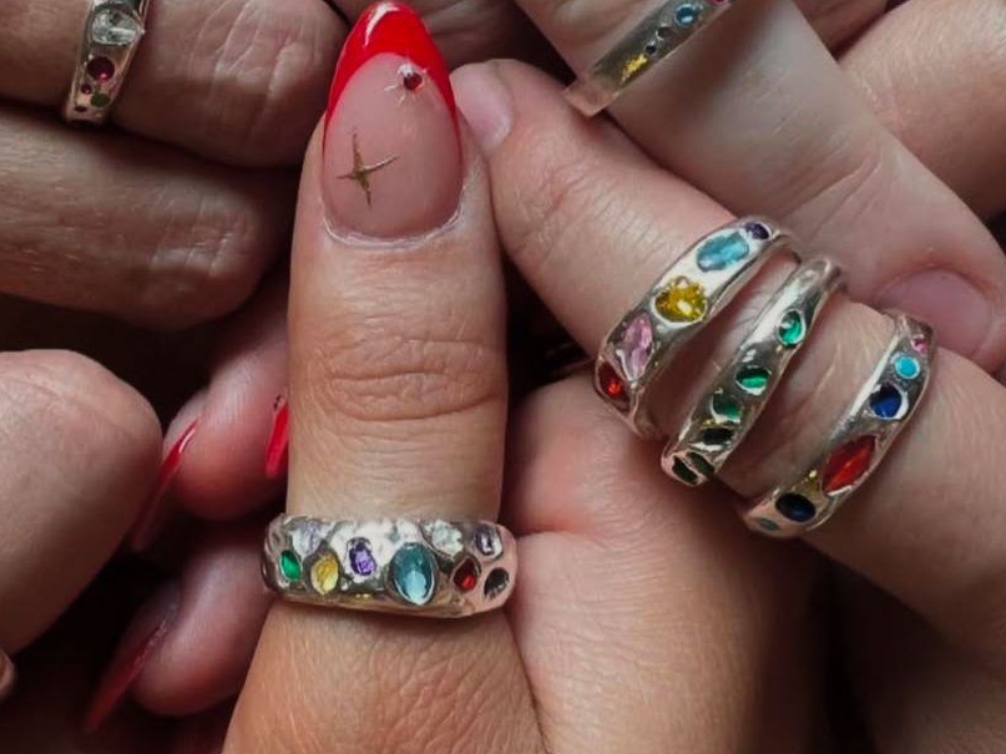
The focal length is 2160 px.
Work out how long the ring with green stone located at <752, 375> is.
around 2.2 cm
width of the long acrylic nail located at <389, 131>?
around 1.2 cm
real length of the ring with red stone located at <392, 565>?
around 2.2 cm
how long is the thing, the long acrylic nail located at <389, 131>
around 2.1 cm
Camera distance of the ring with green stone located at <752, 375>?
around 17.9 cm
